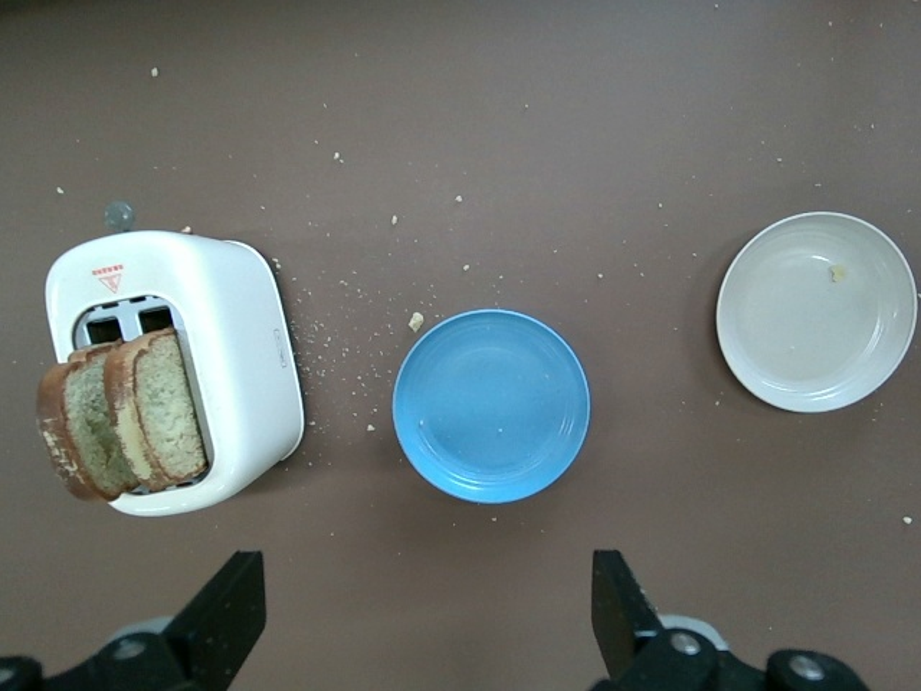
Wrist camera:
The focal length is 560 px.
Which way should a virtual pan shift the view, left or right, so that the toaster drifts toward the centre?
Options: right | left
left

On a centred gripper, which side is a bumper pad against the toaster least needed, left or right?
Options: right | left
right

